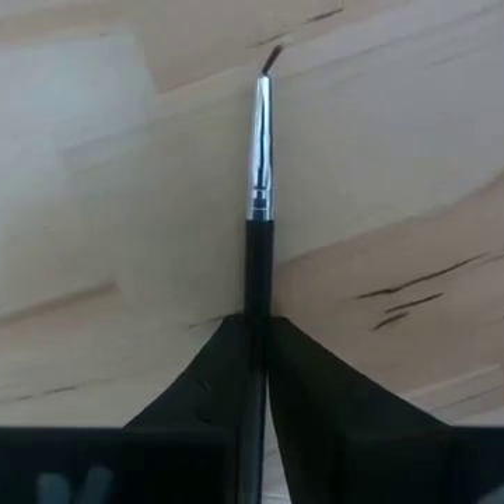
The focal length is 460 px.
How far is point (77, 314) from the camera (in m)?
0.092
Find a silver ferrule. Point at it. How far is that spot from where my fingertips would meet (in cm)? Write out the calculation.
Where the fingertips would meet: at (256, 332), depth: about 10.9 cm
Silver ferrule: at (262, 161), depth: about 8.6 cm
Forward = object depth - fingertip depth = 8.6 - 10.9 = -2.3 cm
Right of the fingertips: about -0.1 cm
Down from the fingertips: about -3.6 cm
Straight-line distance = sqrt(forward^2 + right^2 + down^2) = sqrt((-2.3)^2 + (-0.1)^2 + (-3.6)^2) = 4.3 cm
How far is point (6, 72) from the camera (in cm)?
8.1
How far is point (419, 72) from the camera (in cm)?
8.4
